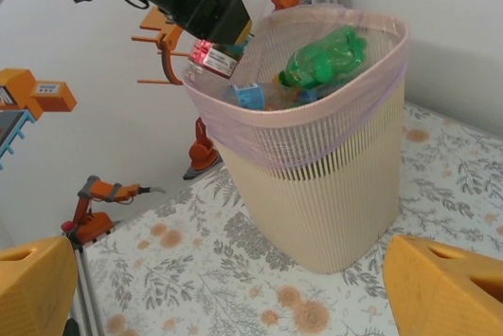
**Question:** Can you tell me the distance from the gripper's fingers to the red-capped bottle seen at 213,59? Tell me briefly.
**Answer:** Around 389 mm, I'd say.

